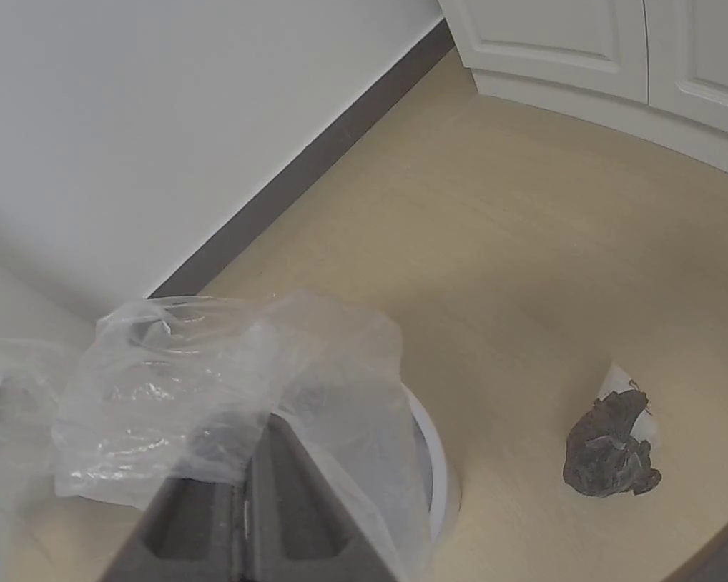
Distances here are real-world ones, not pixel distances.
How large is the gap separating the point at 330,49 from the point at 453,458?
82.6 cm

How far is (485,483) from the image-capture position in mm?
465

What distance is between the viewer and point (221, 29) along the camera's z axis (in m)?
0.574

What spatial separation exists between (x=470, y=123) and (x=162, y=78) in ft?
2.189

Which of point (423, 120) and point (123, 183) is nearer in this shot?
point (123, 183)

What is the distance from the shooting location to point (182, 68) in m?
0.570

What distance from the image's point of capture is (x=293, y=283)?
2.513ft

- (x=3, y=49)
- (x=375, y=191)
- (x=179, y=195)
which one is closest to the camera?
(x=3, y=49)

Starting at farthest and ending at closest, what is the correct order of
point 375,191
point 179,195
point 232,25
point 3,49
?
point 375,191 > point 179,195 > point 232,25 > point 3,49

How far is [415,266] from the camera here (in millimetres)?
674

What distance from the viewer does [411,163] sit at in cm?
80.8

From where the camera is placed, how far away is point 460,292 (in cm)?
61.5

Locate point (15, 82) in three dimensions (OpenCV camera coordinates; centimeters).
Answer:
(-59.5, -36.1, 38.2)

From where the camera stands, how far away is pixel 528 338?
537mm

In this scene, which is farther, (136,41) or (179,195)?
(179,195)

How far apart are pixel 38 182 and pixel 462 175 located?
853mm

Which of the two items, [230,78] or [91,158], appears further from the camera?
[230,78]

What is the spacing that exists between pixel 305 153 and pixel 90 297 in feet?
2.075

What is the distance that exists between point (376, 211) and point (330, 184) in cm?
17.8

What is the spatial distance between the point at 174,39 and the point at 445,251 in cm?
64.6

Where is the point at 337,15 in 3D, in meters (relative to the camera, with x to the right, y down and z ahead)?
(-0.022, -0.618, 0.706)

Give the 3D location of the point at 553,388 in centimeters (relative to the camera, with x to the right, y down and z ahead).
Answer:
(25.3, 13.0, 49.1)

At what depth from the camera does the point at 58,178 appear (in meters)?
0.527
